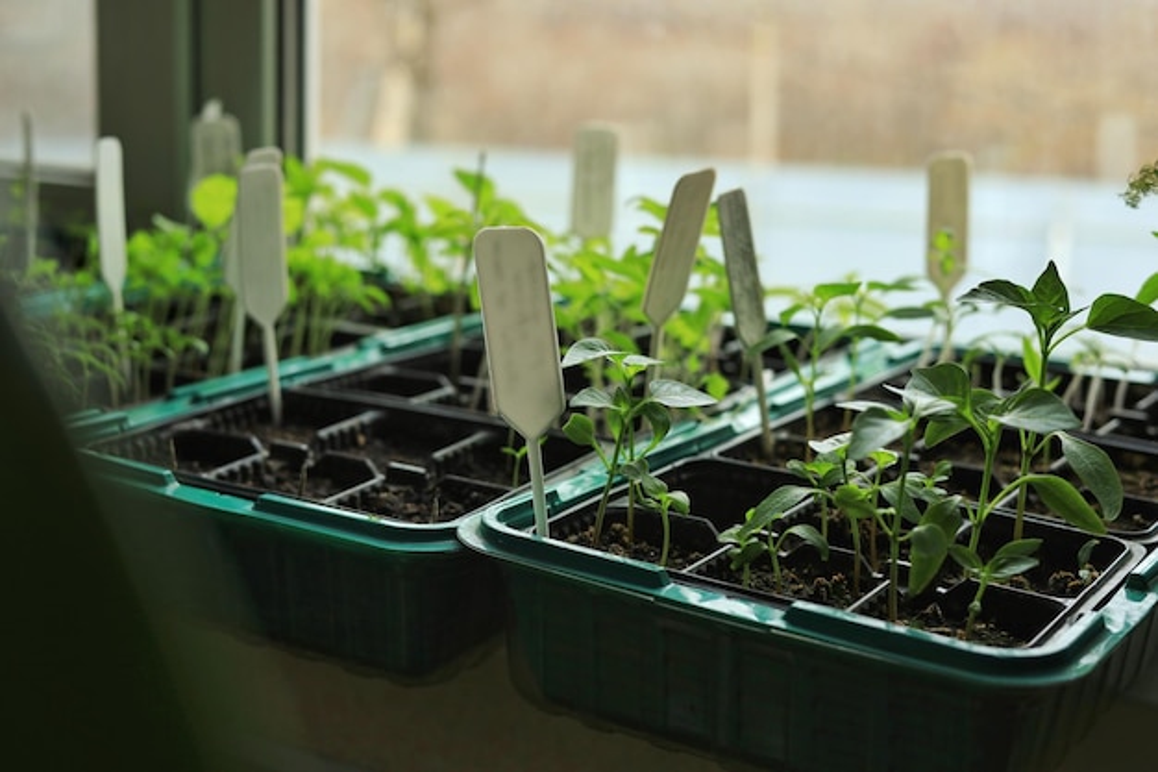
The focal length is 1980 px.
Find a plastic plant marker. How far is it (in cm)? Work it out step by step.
Location: (522, 339)
Opposite edges: (507, 228), (544, 535)
Span in pixels = sqrt((544 - 507)^2 + (535 - 228)^2) = 309 px
Physical span: about 10.9 cm
Distance = focal length * physical span / span in pixels = 1980 * 10.9 / 309 = 69.8 cm
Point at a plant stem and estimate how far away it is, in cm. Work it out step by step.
Location: (898, 528)
Opposite edges: (890, 621), (911, 424)
Span in pixels = sqrt((911 - 890)^2 + (621 - 424)^2) = 198 px
Physical span: about 6.8 cm
Distance = focal length * physical span / span in pixels = 1980 * 6.8 / 198 = 68.0 cm
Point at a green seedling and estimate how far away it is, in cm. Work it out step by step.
Location: (1047, 343)
Opposite edges: (1018, 535), (1055, 265)
Span in pixels = sqrt((1055 - 1018)^2 + (535 - 265)^2) = 273 px
Physical span: about 9.3 cm
Distance = focal length * physical span / span in pixels = 1980 * 9.3 / 273 = 67.5 cm
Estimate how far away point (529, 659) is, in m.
0.71
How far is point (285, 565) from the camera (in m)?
0.76
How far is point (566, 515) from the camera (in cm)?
75.4
